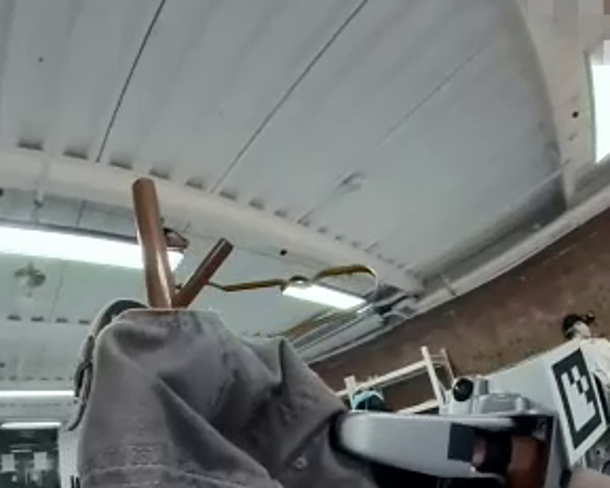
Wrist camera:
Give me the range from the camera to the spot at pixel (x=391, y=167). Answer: Approx. 250.2 cm.
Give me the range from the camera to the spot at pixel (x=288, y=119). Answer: Approx. 188.5 cm.
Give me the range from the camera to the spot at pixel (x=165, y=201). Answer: Approx. 177.2 cm.
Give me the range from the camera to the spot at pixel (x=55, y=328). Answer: Approx. 246.3 cm.
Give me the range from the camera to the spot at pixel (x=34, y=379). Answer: Approx. 295.1 cm.
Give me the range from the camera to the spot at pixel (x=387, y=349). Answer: Approx. 452.7 cm.
